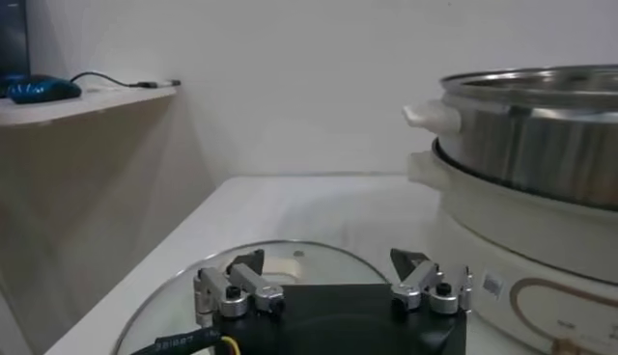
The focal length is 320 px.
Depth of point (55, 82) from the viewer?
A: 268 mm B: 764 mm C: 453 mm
C
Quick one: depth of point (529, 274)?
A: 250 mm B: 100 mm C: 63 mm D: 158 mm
A
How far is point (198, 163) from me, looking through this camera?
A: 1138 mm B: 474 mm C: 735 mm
C
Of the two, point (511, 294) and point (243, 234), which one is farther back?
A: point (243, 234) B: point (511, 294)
A
